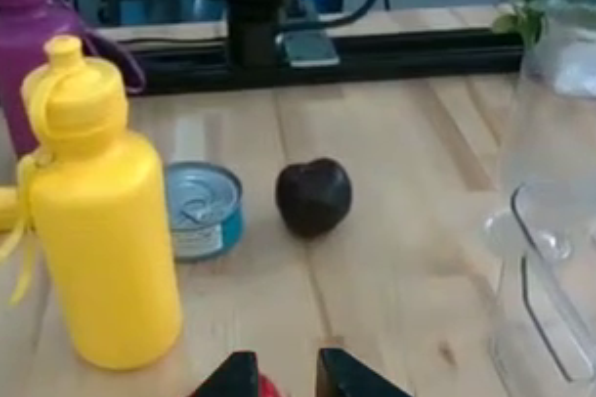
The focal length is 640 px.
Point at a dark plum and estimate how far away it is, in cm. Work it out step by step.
Pixel: (313, 194)
Opposite edges: (278, 206), (351, 190)
Span in pixels = √((351 − 278)² + (206 − 190)²) = 75 px
Real span ≈ 5.3 cm
Depth = focal length × real span / span in pixels = 640 × 5.3 / 75 = 45.2 cm
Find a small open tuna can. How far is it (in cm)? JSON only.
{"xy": [202, 208], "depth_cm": 46.6}
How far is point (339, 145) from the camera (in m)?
0.579
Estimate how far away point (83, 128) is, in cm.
29.2
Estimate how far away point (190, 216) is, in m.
0.461
